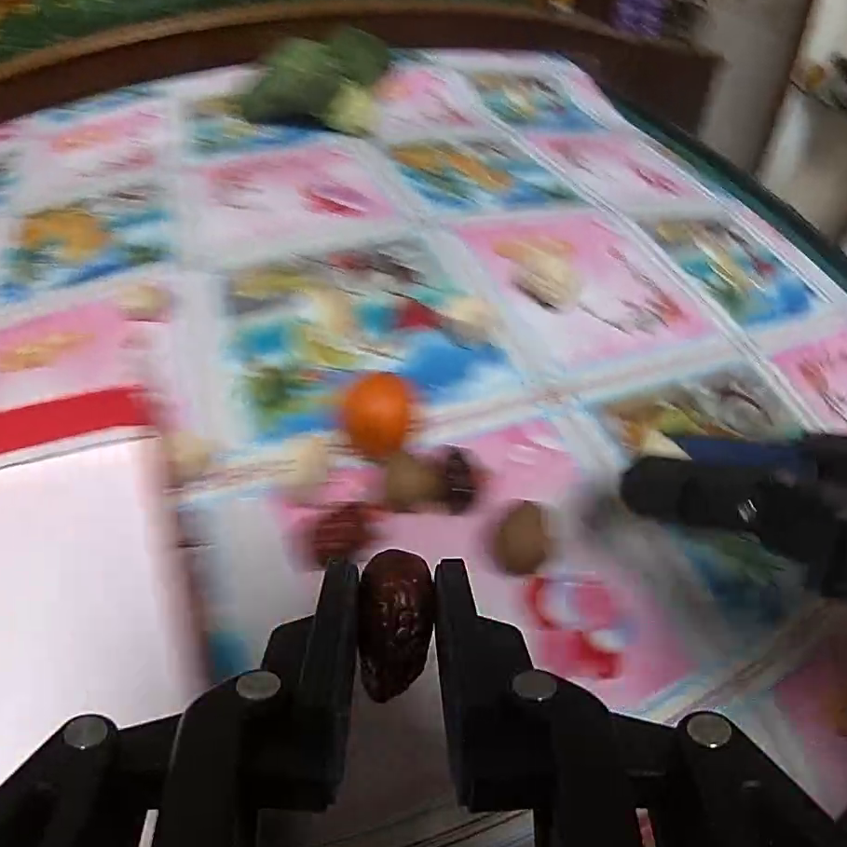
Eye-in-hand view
Query: Roughly where is the kiwi relative to the camera, in centimeters? Use x forward, y left, z up for the axes and give x, y, z.
Result: (18.9, -4.3, -3.8)
Query: Find the green vegetable in the camera frame (x forward, y left, z up) and report its coordinates in centimeters.
Result: (40.6, 5.9, 28.6)
Query: Using the camera axes x forward, y left, z up, what are the x, y, z coordinates of the dark red date in centimeters?
Result: (10.9, 0.0, -4.0)
